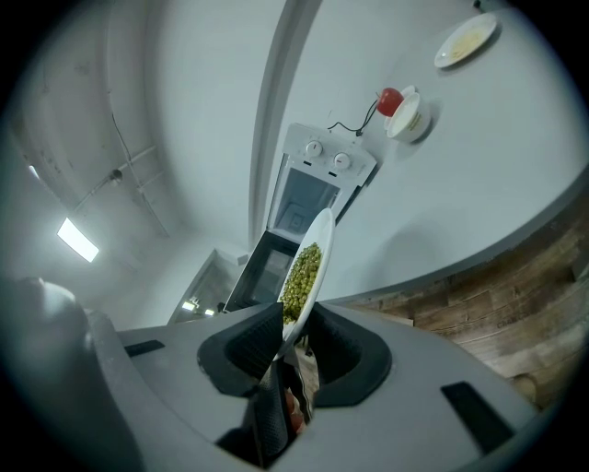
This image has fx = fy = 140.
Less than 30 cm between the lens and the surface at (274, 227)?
No.

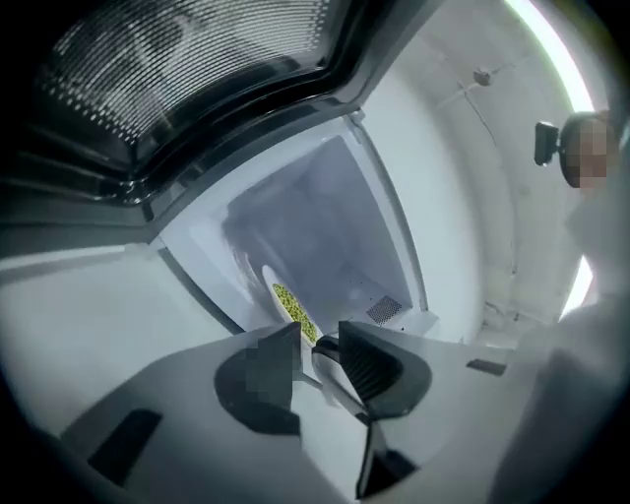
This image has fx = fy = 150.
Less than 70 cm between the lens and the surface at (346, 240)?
Yes.

